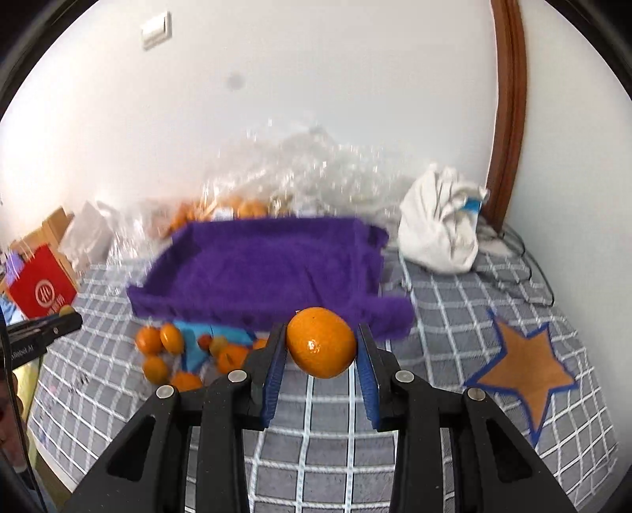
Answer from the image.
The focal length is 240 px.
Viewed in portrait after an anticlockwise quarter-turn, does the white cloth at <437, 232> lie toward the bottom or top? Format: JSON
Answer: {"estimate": "top"}
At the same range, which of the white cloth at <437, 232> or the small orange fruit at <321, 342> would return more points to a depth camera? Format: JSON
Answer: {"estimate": "the white cloth"}
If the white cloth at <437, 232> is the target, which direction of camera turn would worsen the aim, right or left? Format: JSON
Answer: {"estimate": "left"}
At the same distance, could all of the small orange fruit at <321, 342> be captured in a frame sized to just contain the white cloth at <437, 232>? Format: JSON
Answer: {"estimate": "yes"}
